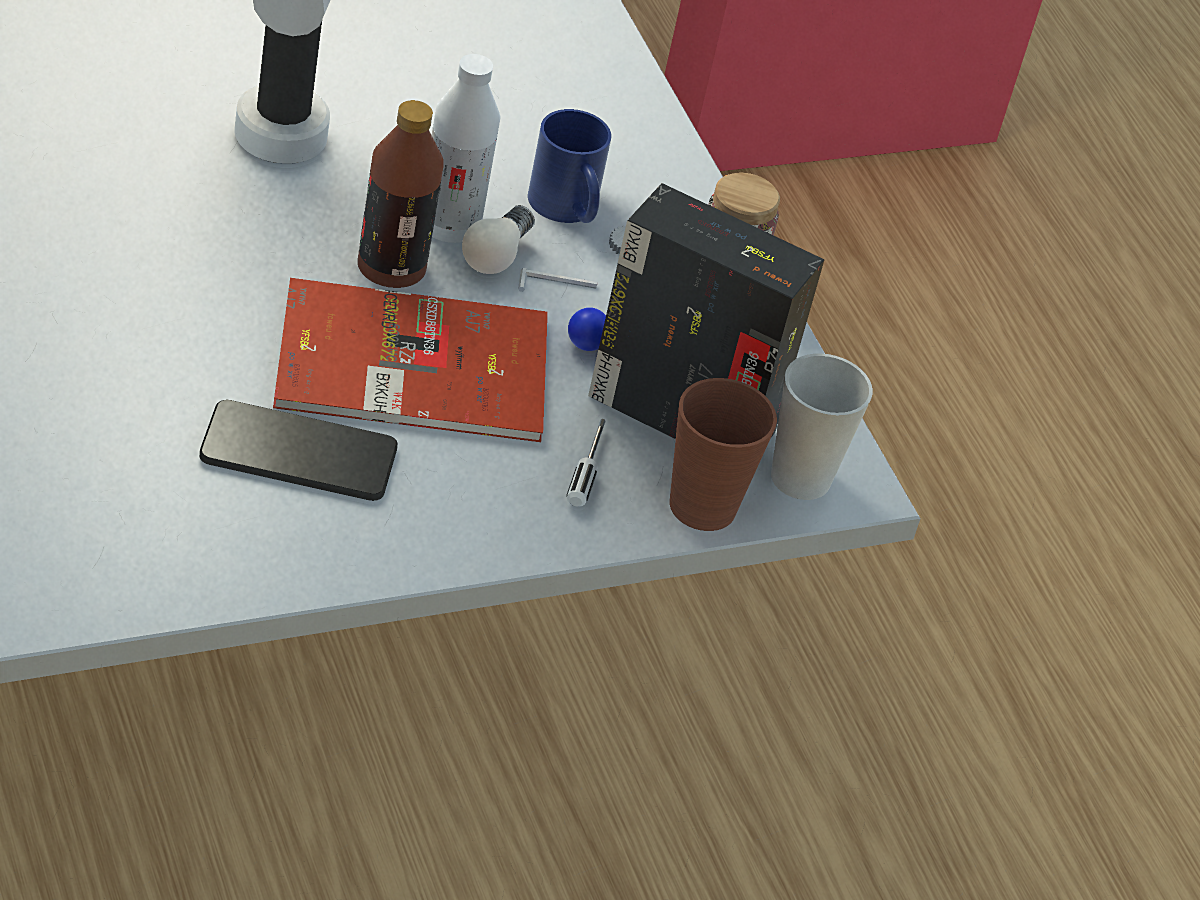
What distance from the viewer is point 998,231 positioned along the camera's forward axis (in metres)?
4.080

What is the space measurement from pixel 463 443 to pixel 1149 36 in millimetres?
2235

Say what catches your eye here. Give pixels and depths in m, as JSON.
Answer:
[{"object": "bottle", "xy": [465, 148], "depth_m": 2.659}, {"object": "cup", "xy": [717, 450], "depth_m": 2.441}]

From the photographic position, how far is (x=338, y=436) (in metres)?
2.519

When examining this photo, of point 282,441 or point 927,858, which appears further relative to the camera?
point 927,858

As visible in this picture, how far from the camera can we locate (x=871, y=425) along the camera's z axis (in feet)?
12.316

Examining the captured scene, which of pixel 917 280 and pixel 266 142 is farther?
pixel 917 280

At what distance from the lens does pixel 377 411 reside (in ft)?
8.343

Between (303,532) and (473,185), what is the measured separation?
416 mm

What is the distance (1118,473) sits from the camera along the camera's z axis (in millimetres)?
3766

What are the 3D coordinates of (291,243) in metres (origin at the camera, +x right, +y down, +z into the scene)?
(-0.279, -0.187, 2.698)

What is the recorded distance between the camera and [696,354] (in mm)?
2527

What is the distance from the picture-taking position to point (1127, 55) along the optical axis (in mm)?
4435

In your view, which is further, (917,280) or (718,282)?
(917,280)

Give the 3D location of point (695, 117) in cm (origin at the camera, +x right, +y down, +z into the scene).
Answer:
(12.8, -44.6, 399.6)

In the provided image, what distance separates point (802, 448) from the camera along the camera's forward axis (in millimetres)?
2521

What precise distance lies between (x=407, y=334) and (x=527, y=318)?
0.113 metres

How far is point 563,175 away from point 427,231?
16.4 centimetres
